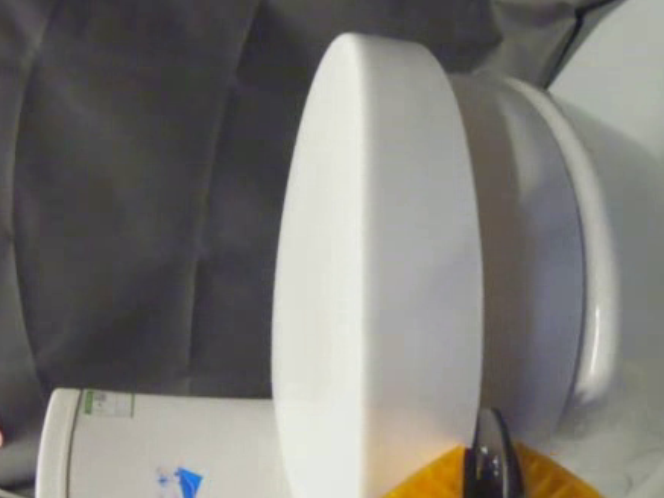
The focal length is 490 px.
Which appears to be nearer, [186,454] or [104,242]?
[186,454]

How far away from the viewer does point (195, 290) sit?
1.002m

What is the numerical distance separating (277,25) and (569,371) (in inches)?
33.00

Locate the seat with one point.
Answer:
(526, 264)

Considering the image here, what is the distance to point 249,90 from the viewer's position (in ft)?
2.738

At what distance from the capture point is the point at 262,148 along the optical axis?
0.896m

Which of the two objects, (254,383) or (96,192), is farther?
(254,383)

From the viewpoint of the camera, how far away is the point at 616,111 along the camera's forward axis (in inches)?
23.02

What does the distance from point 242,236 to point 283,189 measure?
13.5cm

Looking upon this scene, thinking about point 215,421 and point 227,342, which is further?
point 227,342

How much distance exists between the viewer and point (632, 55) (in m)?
0.564

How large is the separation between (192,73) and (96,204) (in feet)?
1.052

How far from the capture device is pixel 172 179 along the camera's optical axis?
0.880 metres

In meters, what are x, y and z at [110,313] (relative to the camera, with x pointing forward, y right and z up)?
(0.960, -0.488, -0.148)

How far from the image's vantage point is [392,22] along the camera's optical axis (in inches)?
31.16

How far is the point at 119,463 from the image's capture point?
1.446 feet

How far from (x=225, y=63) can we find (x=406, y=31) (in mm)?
331

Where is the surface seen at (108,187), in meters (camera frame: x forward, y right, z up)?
(0.845, -0.433, 0.127)
